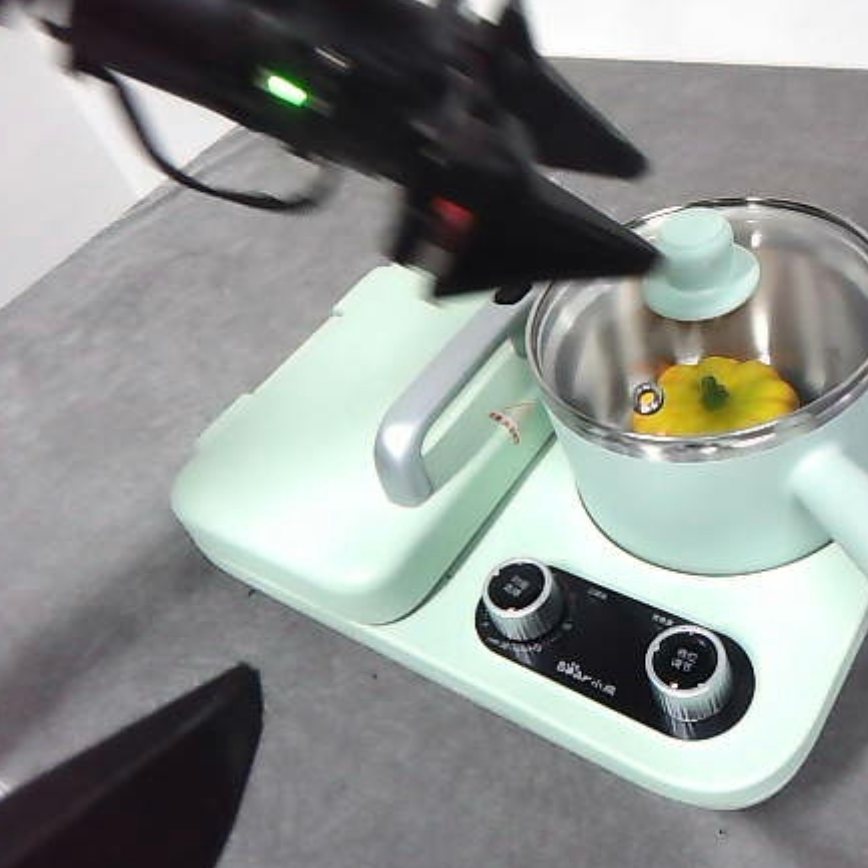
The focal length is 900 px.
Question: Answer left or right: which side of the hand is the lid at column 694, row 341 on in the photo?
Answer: right

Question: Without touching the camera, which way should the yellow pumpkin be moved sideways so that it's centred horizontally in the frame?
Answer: left

